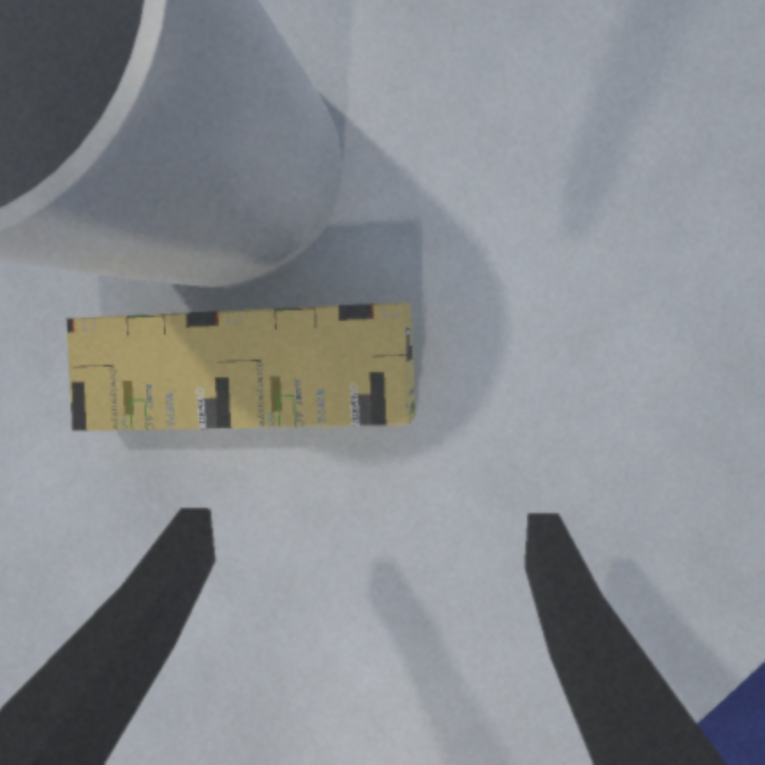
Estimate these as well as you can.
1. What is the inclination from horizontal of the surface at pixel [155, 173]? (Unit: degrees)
Roughly 90°
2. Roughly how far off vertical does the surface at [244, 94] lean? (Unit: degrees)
Roughly 0°
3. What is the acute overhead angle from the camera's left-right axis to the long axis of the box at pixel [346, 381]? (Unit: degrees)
Roughly 2°
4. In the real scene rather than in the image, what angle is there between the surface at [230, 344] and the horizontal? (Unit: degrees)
Roughly 0°
